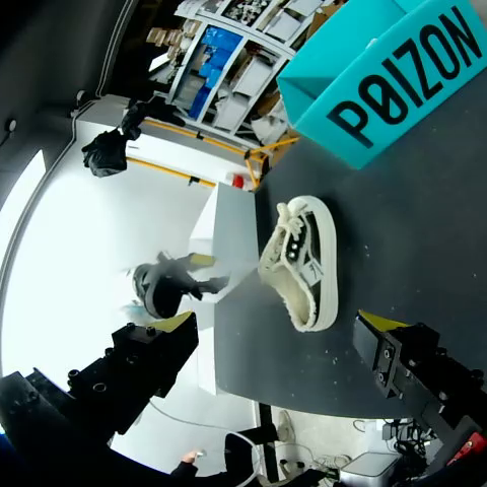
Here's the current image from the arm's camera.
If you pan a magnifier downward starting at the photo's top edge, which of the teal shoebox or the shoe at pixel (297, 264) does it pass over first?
the teal shoebox

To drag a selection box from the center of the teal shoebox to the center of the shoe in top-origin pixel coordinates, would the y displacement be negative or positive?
positive

